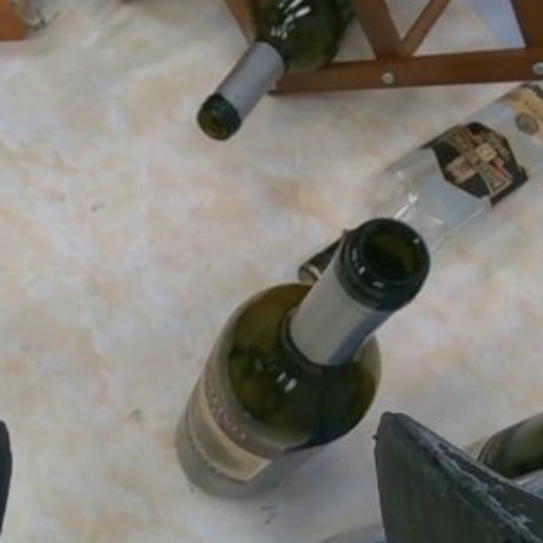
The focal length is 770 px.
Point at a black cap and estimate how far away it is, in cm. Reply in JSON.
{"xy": [383, 251], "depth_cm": 24.7}
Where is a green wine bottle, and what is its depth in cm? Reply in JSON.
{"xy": [305, 15], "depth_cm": 51.9}
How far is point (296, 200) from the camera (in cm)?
58.4
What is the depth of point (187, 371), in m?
0.52
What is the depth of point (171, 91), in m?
0.60
